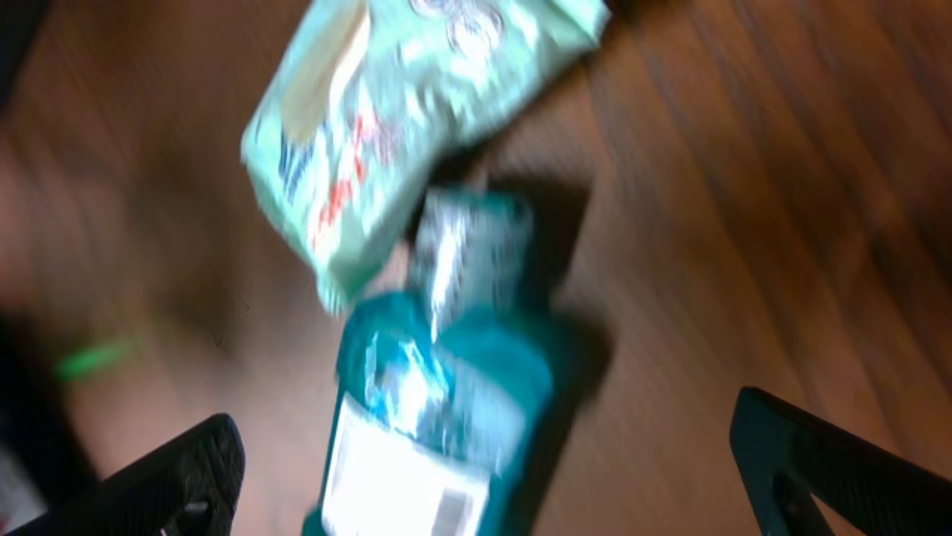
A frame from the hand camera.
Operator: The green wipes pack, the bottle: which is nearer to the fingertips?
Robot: bottle
